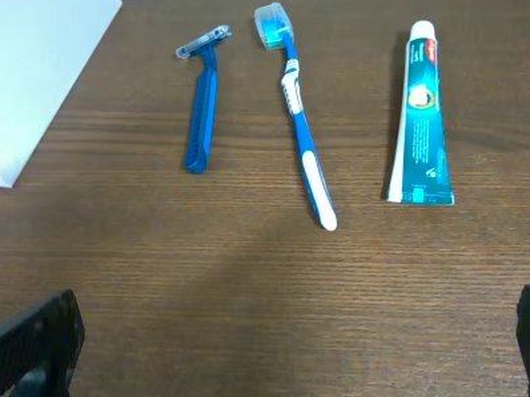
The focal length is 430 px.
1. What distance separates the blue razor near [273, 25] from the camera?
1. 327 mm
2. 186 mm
1
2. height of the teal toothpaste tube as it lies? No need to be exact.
24 mm
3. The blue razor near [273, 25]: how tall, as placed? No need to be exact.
17 mm
